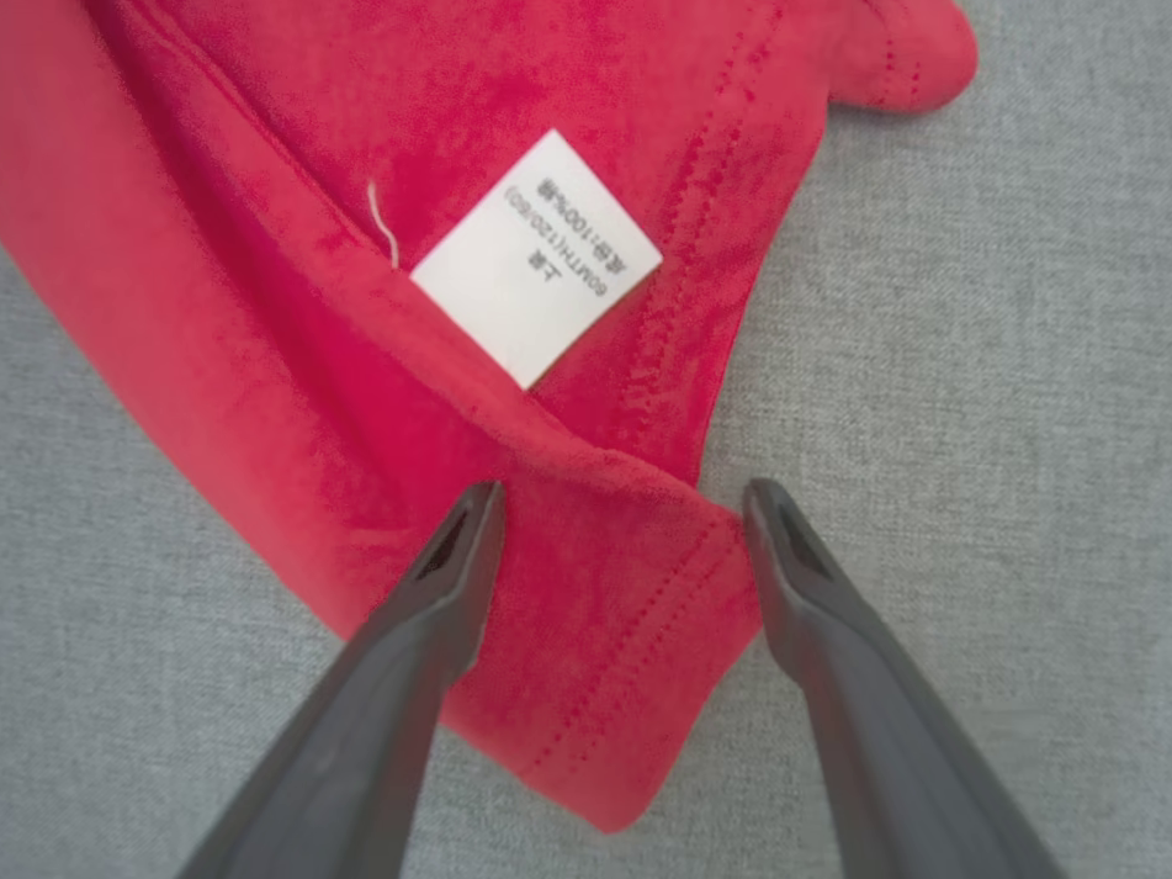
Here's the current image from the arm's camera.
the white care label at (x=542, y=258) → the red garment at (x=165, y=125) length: 7.1 cm.
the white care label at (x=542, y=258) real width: 3.2 cm.
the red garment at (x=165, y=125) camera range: 10.1 cm.
